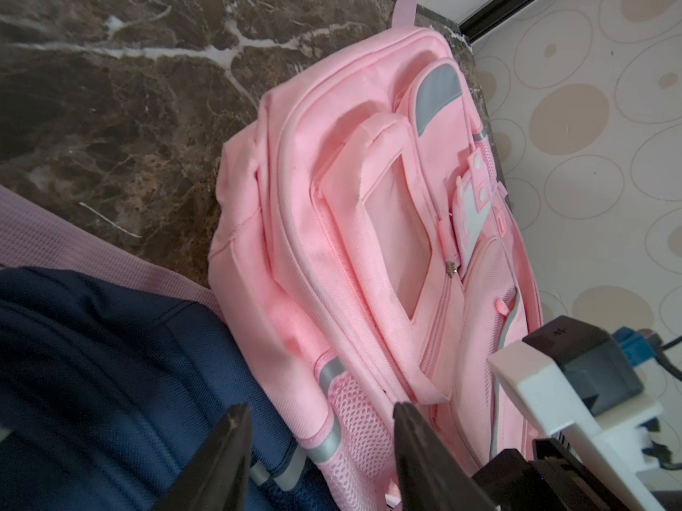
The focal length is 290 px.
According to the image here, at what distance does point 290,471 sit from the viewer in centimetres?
13.9

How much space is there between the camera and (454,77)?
10.10 inches

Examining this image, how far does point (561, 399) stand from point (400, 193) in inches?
5.71

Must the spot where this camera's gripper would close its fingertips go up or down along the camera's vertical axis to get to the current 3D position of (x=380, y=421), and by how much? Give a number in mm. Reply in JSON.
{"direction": "down", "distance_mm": 26}

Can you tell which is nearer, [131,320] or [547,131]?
[131,320]

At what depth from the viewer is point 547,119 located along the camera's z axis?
0.532m

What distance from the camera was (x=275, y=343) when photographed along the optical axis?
11.9 centimetres

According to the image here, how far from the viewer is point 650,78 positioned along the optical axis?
0.449m

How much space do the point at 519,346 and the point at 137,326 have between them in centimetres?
17.9

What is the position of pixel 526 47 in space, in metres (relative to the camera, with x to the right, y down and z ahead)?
(0.322, -0.341, 0.522)

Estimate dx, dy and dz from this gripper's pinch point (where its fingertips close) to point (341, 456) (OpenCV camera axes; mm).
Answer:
(6, 35, 35)

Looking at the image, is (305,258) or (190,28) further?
(190,28)

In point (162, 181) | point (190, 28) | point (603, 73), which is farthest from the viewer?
point (603, 73)

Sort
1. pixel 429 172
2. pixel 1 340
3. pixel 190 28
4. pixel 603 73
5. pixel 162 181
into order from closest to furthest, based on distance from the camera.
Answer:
pixel 1 340 < pixel 162 181 < pixel 190 28 < pixel 429 172 < pixel 603 73

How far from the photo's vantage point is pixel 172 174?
0.153 m

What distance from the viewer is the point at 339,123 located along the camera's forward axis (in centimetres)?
15.9

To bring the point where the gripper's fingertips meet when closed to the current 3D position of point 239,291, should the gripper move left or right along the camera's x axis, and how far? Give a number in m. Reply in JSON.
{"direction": "left", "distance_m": 0.036}

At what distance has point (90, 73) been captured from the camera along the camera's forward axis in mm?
132

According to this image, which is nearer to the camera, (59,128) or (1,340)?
(1,340)

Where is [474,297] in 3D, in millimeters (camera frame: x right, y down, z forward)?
(117, 35, 262)

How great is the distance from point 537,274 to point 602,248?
4.26 inches

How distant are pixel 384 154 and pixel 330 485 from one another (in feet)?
0.520

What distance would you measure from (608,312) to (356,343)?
645mm

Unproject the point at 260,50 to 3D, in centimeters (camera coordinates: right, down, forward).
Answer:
(-6.0, -14.1, 20.5)

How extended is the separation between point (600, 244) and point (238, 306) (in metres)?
0.653

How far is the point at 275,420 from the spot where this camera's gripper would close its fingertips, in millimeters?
53

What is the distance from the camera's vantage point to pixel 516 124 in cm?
56.3
